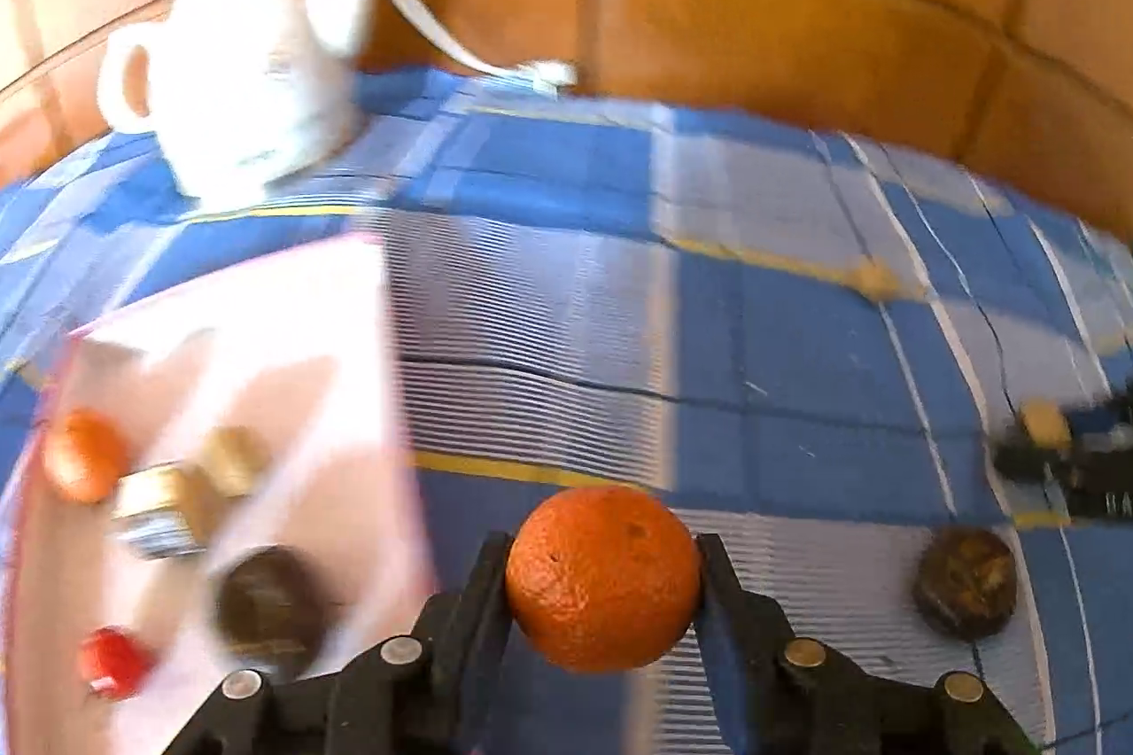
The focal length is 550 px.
more distant of the orange at <601, 568> / the cloth: cloth
gripper opening for the orange at <601, 568> (m): 0.036
camera range to the white kettle (m): 0.235
